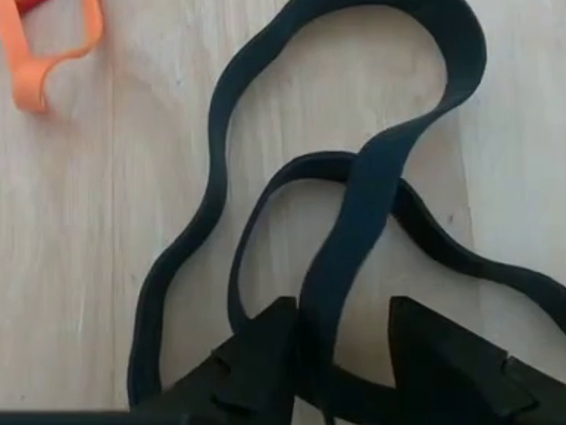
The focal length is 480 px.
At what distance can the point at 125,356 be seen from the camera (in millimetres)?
118

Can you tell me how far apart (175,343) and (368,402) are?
0.161 feet

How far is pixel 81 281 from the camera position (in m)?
0.123

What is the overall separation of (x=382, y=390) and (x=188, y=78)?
96mm

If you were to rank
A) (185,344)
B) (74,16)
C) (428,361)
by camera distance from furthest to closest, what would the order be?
(74,16) > (185,344) > (428,361)

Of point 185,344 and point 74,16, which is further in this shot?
point 74,16

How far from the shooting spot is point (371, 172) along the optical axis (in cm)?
11.1

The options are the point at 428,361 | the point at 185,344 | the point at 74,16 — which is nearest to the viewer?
the point at 428,361

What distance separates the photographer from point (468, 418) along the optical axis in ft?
0.215

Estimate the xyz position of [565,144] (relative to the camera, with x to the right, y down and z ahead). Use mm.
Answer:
(74, -18, 122)

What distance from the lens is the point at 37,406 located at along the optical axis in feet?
0.383

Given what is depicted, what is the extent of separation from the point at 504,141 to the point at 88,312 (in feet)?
0.382

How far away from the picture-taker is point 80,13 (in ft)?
0.457

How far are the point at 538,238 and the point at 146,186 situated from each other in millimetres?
102

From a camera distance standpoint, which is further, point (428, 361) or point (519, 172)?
point (519, 172)

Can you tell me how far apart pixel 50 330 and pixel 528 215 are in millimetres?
125

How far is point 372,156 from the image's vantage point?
0.367 ft

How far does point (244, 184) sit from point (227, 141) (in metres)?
0.013

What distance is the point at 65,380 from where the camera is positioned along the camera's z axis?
11.8cm

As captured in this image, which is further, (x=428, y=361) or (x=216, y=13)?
(x=216, y=13)

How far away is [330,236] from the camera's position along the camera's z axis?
11.4 cm

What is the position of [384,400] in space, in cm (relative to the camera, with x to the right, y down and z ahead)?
(2.4, 4.4, 10.9)

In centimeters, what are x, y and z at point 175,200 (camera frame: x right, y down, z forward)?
(-2.8, -0.3, 12.6)
